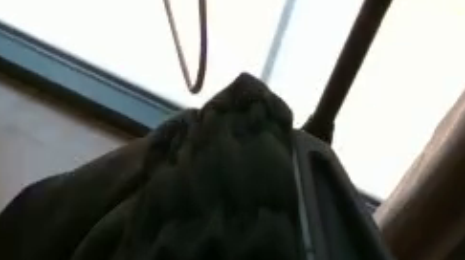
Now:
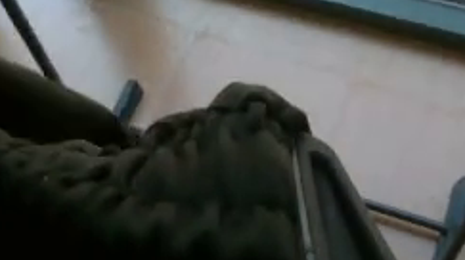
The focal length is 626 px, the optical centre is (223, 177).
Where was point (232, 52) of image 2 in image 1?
[39, 151]
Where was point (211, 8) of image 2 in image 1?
[27, 106]
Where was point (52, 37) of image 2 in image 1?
out of view
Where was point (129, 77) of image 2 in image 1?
out of view
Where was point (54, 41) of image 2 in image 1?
out of view
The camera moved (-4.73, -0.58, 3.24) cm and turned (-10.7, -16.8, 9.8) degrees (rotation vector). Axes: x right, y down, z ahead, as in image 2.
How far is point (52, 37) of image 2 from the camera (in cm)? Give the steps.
Same point in image 1: out of view, so can't triangulate
Estimated depth: about 165.9 cm
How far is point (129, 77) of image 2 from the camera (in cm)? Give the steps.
Same point in image 1: out of view, so can't triangulate
Estimated depth: about 157.4 cm
